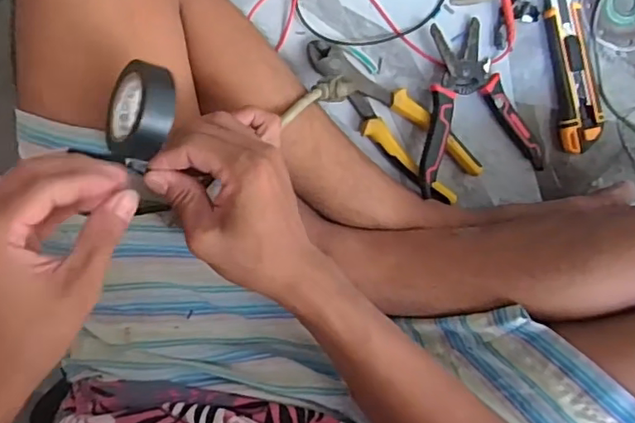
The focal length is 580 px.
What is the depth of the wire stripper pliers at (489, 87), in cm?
53.9
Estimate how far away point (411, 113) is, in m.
0.521
